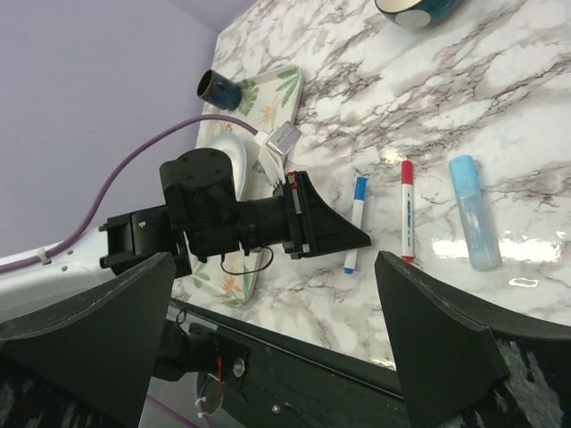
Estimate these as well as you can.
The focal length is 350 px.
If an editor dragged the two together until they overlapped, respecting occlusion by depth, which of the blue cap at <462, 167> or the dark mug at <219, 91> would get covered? the dark mug
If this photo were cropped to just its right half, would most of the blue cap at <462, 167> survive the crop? yes
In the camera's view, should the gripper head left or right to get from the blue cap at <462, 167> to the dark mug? left
